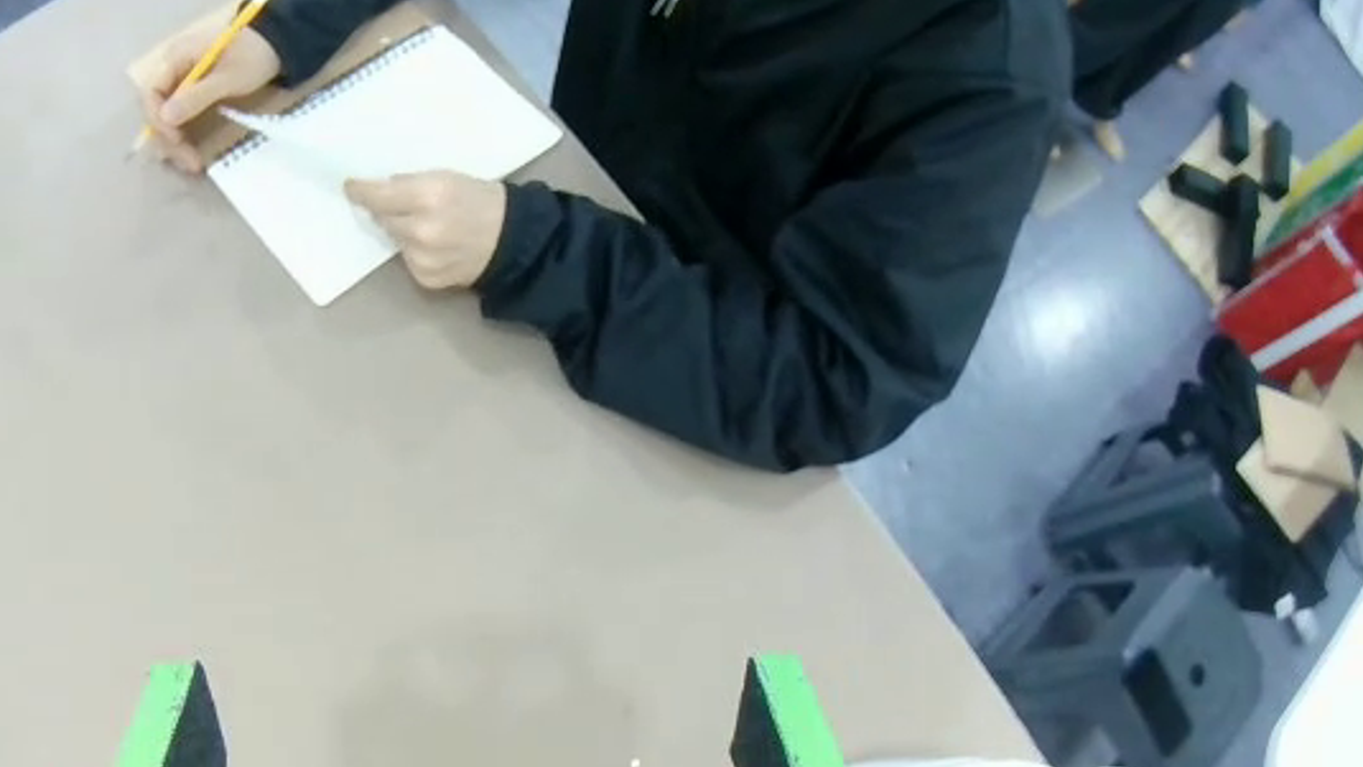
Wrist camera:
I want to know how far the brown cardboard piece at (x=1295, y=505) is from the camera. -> The z-distance from the camera to the brown cardboard piece at (x=1295, y=505) is 106.2 cm.
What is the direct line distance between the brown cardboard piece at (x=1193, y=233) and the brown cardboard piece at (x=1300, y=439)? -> The distance from the brown cardboard piece at (x=1193, y=233) to the brown cardboard piece at (x=1300, y=439) is 88.7 cm.
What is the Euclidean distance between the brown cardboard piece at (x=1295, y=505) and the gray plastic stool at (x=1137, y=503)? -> distance from the brown cardboard piece at (x=1295, y=505) to the gray plastic stool at (x=1137, y=503) is roughly 28.5 cm
